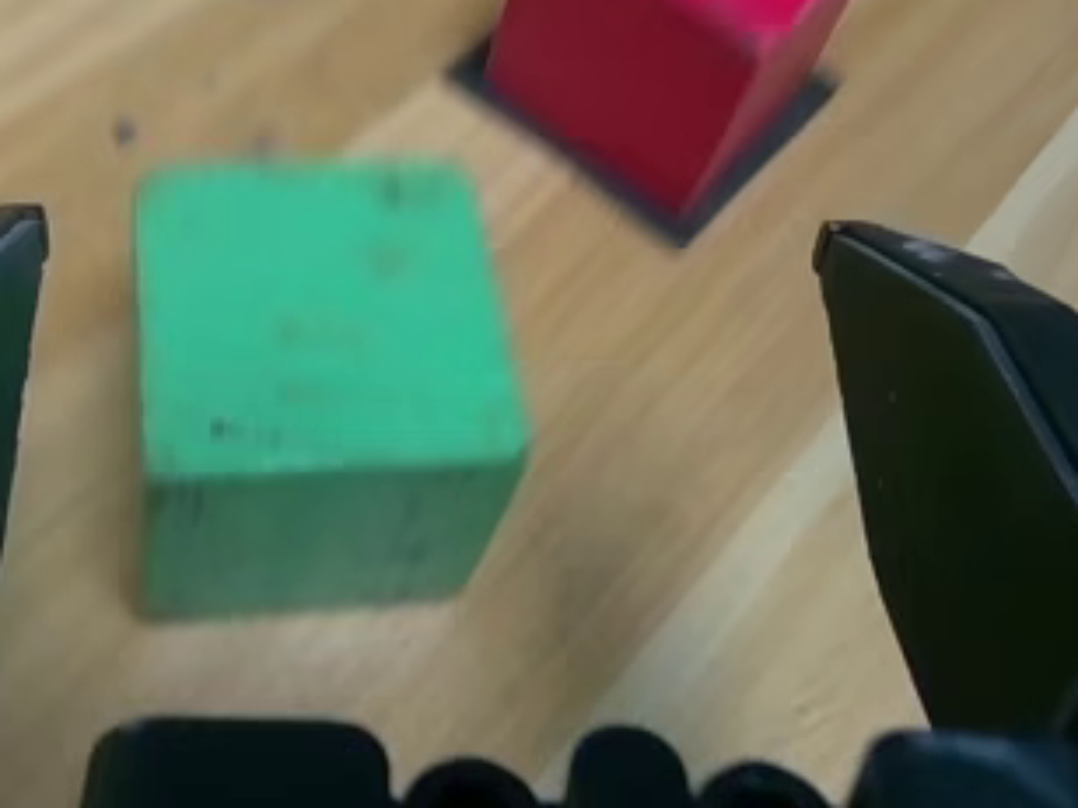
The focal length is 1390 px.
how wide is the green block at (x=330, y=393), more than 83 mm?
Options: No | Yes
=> No
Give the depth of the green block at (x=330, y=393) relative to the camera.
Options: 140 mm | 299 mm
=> 140 mm
